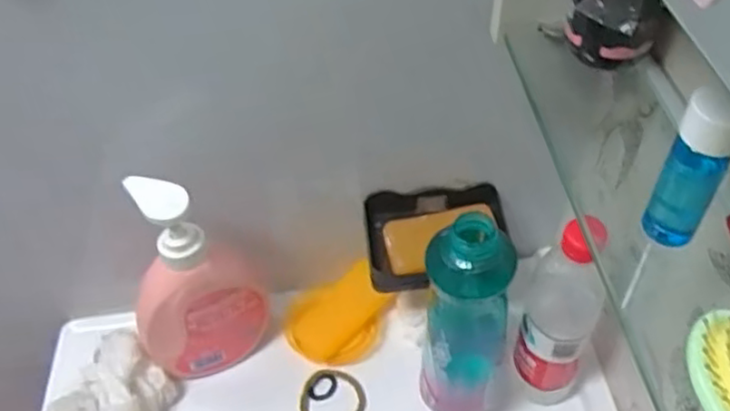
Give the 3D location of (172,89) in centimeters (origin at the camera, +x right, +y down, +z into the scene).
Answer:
(-15.5, -9.7, 58.9)

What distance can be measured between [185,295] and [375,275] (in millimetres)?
156

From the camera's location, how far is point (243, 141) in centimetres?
66.4

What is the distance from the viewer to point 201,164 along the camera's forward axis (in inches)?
26.51

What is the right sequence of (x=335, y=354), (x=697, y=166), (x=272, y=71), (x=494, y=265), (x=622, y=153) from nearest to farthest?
(x=697, y=166)
(x=494, y=265)
(x=622, y=153)
(x=272, y=71)
(x=335, y=354)

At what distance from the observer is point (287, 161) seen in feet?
2.308

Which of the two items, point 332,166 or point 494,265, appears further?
point 332,166

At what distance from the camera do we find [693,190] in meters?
0.294

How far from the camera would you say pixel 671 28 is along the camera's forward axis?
38.7 cm

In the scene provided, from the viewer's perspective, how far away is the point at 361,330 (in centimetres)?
68.3

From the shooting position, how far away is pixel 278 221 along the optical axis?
2.466 feet

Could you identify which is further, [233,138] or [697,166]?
[233,138]

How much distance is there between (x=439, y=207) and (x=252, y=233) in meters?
0.184

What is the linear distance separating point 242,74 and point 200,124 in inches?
2.78

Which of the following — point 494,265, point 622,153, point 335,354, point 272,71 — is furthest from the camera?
point 335,354

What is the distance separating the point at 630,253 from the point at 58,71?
18.48 inches

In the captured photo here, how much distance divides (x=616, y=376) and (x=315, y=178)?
14.39 inches

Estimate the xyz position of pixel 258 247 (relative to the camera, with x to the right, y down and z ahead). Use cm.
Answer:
(-10.0, 4.0, 69.1)

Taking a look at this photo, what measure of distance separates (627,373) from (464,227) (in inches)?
9.80

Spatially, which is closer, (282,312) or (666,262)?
(666,262)

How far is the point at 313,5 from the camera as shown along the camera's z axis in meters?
0.537

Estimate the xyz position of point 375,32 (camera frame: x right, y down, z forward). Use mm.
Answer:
(11, -153, 594)

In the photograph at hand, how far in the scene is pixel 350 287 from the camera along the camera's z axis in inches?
27.48
